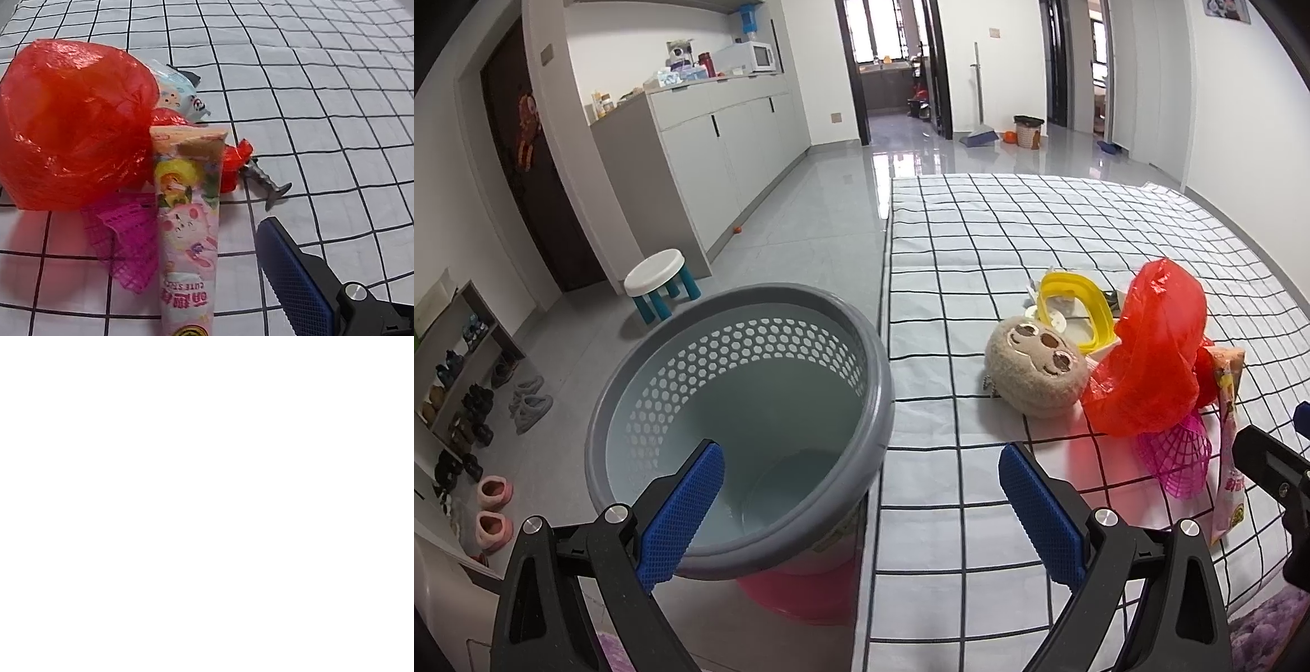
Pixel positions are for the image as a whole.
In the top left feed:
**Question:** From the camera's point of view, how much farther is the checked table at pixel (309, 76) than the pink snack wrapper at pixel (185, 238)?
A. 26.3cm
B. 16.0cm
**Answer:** B

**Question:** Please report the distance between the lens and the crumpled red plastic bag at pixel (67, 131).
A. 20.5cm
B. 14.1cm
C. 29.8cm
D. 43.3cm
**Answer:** B

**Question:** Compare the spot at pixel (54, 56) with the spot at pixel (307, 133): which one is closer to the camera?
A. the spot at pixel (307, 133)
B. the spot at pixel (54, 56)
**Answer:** B

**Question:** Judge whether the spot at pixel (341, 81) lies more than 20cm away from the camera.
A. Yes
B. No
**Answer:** A

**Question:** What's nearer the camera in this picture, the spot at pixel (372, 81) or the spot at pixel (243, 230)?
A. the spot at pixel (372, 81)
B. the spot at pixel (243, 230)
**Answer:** B

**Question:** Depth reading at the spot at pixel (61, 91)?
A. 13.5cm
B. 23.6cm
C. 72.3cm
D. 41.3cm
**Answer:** A

